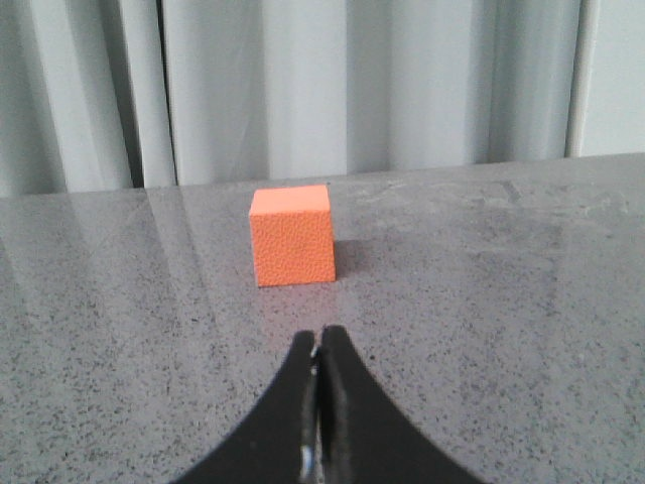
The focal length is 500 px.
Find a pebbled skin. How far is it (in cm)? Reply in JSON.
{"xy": [293, 235], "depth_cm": 36.2}
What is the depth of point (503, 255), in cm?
40.2
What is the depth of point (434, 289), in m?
0.356
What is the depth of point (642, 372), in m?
0.259
